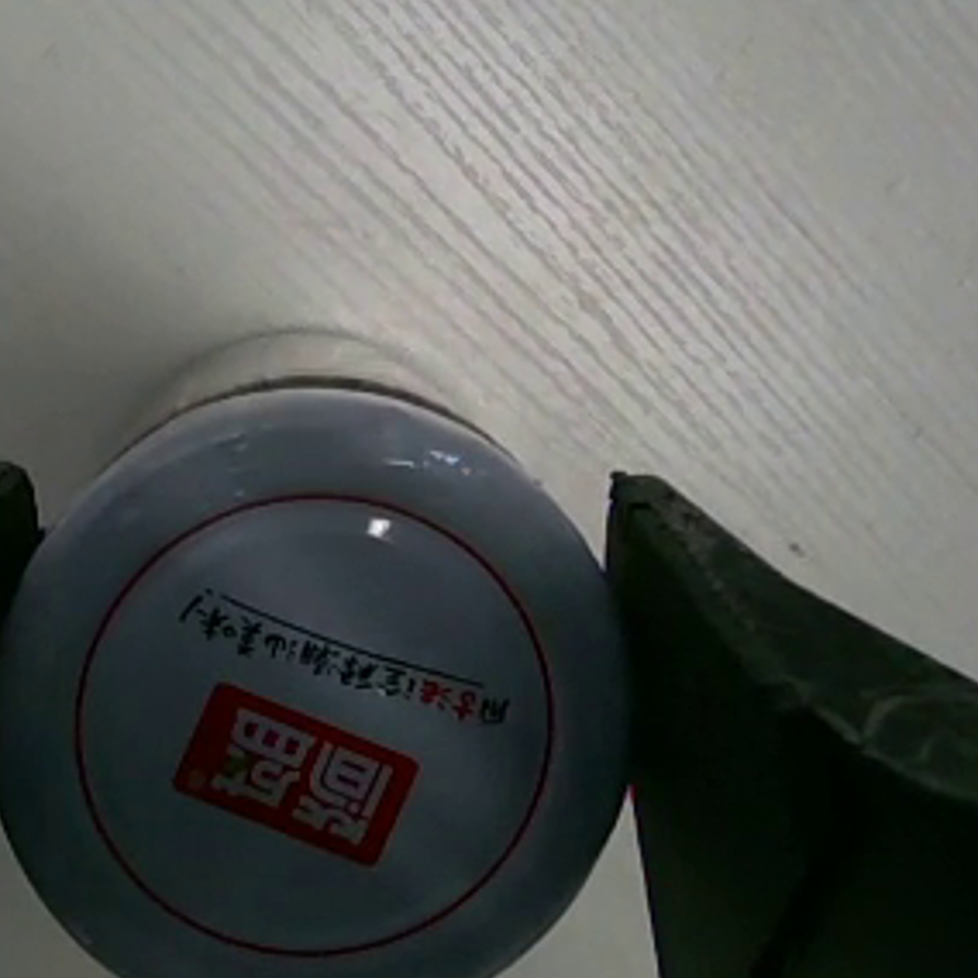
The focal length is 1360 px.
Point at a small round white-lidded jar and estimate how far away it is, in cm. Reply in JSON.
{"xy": [308, 731], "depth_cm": 12.4}
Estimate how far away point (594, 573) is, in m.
0.13
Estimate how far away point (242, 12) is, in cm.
21.2
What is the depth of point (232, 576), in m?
0.12
